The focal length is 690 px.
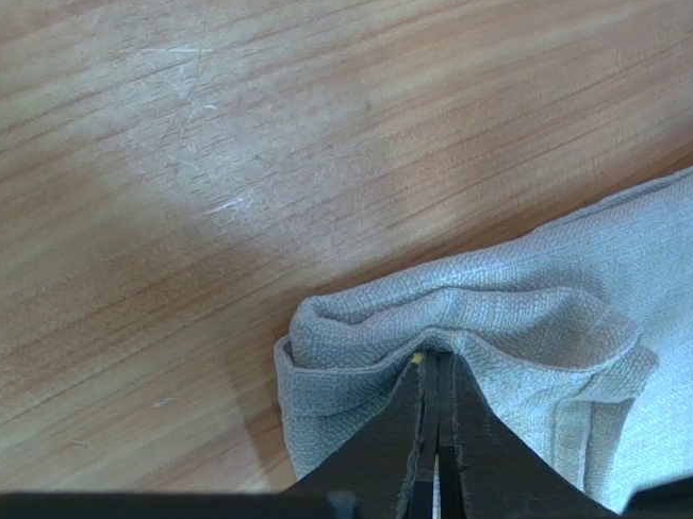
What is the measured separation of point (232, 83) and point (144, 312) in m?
0.043

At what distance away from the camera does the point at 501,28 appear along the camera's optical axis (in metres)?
0.145

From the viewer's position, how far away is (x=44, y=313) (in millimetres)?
120

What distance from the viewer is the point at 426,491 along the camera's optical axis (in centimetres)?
8.0

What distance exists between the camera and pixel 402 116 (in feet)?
0.461

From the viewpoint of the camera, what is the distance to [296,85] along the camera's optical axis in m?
0.129

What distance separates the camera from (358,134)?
137mm

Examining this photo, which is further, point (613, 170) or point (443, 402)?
point (613, 170)

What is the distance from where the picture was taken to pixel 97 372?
0.417ft

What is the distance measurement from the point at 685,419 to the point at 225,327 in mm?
157

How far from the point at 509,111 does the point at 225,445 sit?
0.094 metres

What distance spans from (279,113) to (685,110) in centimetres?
11.7

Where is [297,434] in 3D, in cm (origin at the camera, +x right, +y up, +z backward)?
(-1.0, -3.6, -14.4)

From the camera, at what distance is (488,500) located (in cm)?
7.2

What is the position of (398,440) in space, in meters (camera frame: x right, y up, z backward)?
(0.007, -0.025, -0.094)

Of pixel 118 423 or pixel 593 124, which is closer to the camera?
pixel 118 423

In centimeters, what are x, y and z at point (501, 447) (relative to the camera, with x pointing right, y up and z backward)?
(2.1, -2.6, -9.1)

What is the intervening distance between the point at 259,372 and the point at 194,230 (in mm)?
33

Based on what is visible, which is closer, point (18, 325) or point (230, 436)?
point (18, 325)

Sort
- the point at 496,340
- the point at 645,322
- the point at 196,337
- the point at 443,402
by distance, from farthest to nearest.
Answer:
the point at 645,322, the point at 496,340, the point at 196,337, the point at 443,402

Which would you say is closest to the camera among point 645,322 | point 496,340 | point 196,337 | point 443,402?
point 443,402

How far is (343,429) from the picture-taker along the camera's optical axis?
145mm
